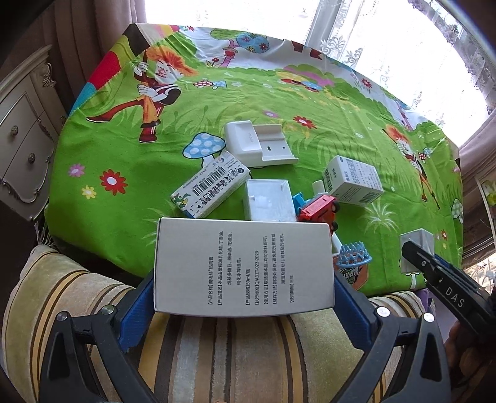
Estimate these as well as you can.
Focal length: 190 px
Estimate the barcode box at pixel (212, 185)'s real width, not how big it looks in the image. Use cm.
3.6 cm
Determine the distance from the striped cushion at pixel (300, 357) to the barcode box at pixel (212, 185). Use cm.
15.3 cm
